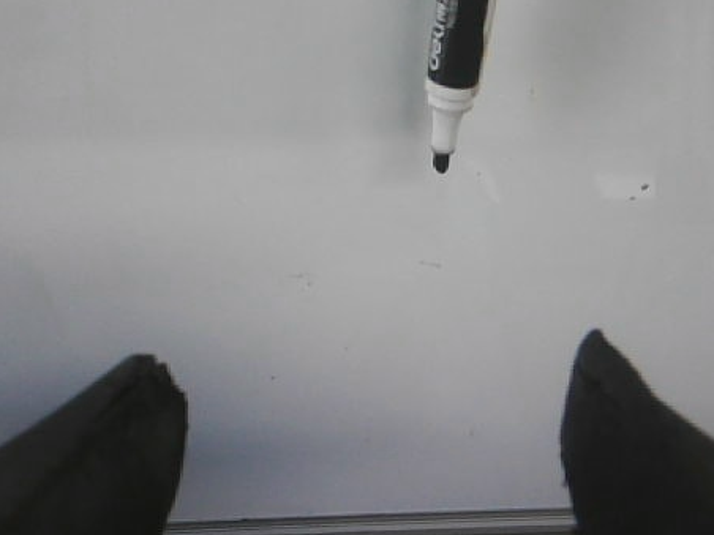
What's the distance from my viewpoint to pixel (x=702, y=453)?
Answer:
3.4 inches.
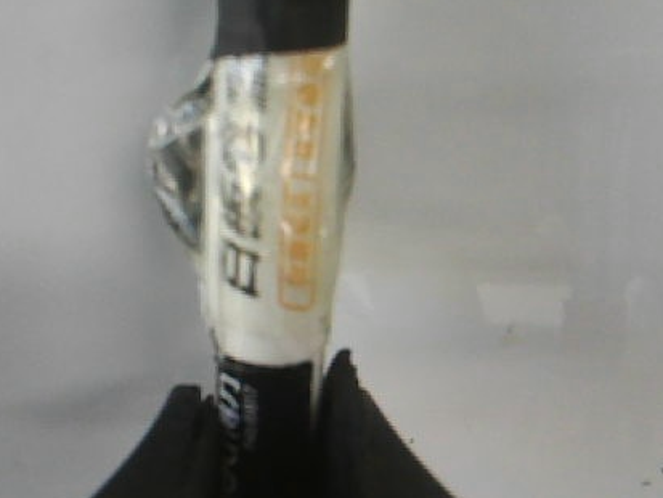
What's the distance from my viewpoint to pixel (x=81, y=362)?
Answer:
5.7 inches.
